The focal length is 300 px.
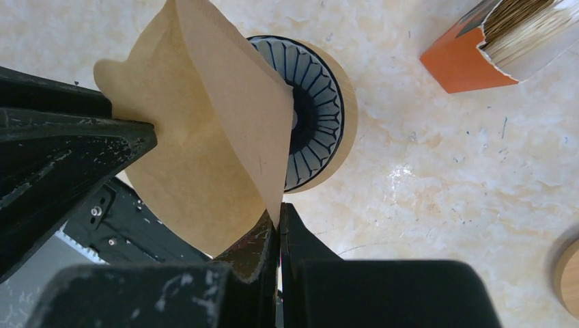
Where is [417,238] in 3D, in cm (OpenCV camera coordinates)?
(16.1, 9.1, 37.0)

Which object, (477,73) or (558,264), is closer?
(477,73)

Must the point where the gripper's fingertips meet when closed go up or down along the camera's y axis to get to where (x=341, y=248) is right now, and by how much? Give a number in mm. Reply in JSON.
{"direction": "down", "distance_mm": 87}

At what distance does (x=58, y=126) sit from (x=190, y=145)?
5.4cm

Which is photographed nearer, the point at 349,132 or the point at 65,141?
the point at 65,141

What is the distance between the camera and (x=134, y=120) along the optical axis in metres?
0.124

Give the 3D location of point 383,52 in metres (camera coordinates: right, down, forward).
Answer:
(0.110, -0.132, 0.344)

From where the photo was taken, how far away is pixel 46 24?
402 mm

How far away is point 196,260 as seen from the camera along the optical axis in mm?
420

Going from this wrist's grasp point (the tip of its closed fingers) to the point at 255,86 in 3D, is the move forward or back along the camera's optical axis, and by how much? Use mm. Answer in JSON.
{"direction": "back", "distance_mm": 29}

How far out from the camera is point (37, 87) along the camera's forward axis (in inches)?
3.90

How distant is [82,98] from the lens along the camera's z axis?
112 millimetres

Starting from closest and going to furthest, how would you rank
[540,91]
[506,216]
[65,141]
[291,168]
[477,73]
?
[65,141]
[291,168]
[477,73]
[540,91]
[506,216]

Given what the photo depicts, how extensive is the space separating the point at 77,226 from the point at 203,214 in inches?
15.27

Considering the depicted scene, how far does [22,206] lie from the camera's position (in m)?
0.100

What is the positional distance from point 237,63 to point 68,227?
1.548ft

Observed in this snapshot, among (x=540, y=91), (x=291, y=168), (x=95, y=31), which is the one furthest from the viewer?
(x=95, y=31)

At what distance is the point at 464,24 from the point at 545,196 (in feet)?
0.764

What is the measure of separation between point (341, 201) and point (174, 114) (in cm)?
28.5

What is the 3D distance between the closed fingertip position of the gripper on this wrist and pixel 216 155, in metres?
0.041

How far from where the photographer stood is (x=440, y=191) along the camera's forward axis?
0.357 m

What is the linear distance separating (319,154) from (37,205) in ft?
0.453

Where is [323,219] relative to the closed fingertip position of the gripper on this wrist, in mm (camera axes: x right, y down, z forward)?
(48, 48, 236)

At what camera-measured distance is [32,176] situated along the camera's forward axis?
0.096 meters

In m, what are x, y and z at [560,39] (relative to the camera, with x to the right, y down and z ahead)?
(0.202, -0.094, 0.218)

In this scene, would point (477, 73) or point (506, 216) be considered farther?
point (506, 216)

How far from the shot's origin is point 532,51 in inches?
9.15
